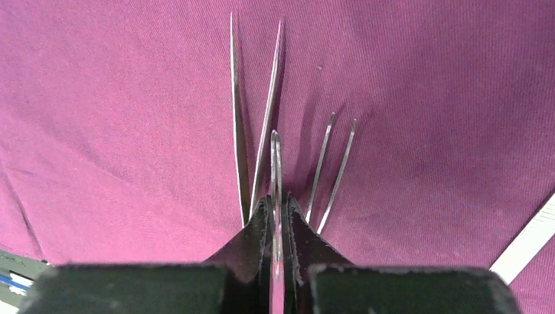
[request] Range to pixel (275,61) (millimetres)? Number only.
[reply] 118
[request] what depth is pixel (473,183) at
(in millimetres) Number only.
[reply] 119
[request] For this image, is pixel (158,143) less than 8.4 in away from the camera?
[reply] Yep
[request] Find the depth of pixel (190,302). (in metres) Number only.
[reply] 0.031
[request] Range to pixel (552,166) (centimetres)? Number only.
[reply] 10.7
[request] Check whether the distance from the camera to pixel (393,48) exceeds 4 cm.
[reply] Yep
